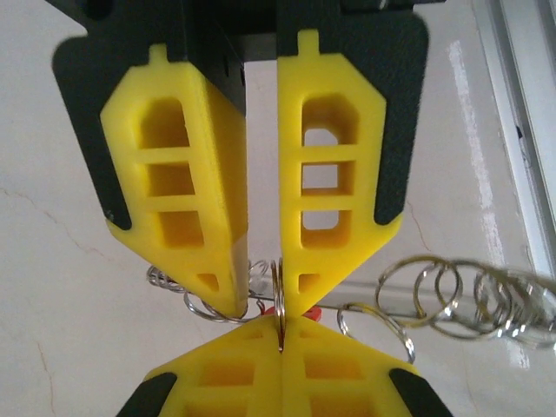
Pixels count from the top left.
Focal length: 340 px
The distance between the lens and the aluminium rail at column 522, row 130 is 0.24 meters.
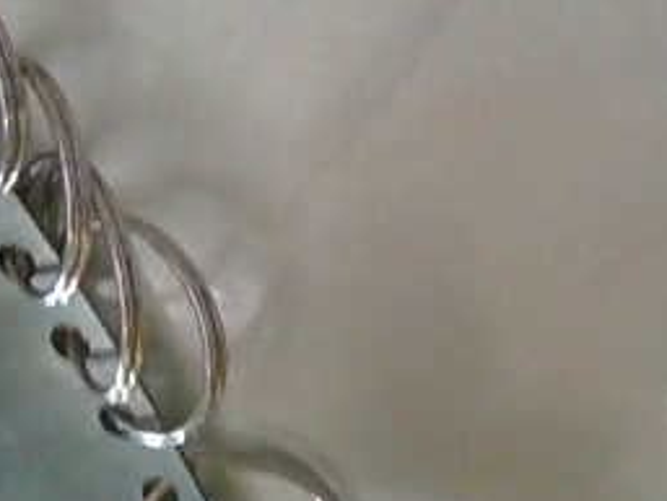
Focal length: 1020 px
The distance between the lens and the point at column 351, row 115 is 0.09 meters.
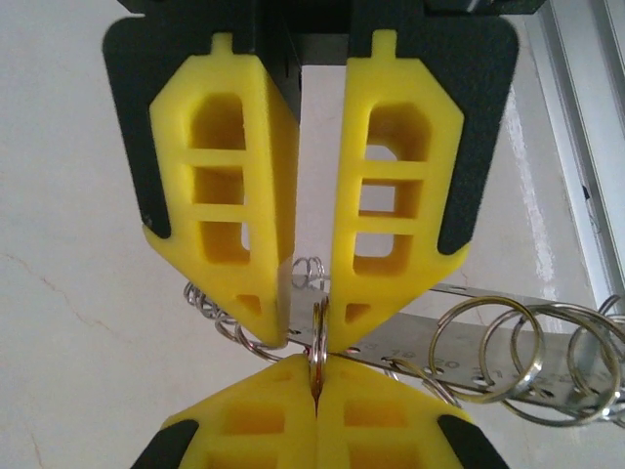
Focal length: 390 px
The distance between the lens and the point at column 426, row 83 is 0.06 meters.
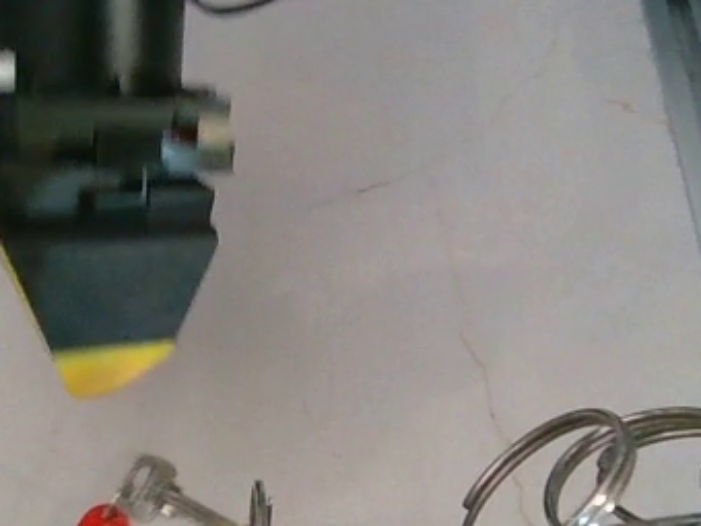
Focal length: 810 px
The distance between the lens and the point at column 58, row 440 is 0.32 meters.
